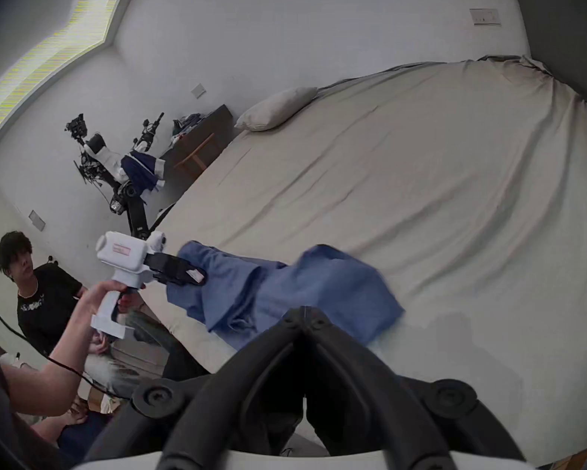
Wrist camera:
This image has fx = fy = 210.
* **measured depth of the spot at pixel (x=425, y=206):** 31.1 centimeters.
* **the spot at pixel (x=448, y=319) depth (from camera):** 19.7 centimeters.
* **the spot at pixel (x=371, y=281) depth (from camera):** 26.2 centimeters.
